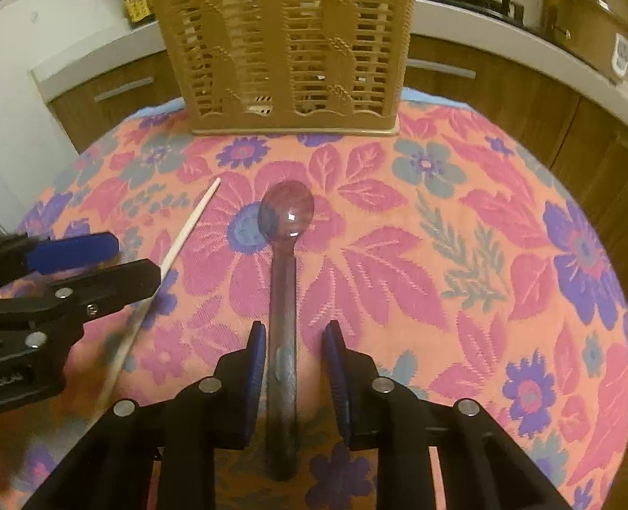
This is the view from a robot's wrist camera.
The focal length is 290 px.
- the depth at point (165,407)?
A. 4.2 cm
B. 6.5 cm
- B.
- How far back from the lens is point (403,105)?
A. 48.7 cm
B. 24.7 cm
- B.
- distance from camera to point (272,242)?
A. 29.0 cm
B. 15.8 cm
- B.
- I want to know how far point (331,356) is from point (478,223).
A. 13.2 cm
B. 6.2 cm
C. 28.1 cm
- A.
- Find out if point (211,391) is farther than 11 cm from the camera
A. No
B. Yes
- A.
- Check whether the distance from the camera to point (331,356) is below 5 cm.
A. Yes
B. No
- B.
